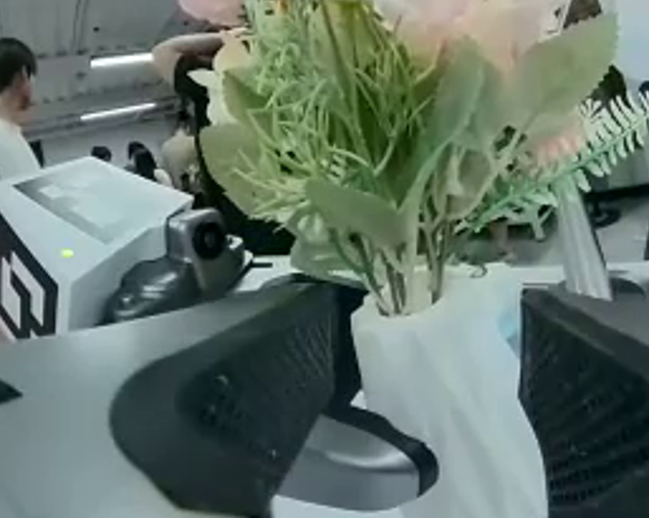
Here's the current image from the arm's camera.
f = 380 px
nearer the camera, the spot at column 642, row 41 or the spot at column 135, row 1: spot at column 642, row 41
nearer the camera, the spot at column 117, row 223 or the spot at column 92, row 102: spot at column 117, row 223
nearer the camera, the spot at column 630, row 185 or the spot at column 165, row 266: spot at column 165, row 266
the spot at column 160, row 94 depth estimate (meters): 5.05
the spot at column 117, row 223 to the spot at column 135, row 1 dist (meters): 4.13
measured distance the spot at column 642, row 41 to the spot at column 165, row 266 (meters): 0.28
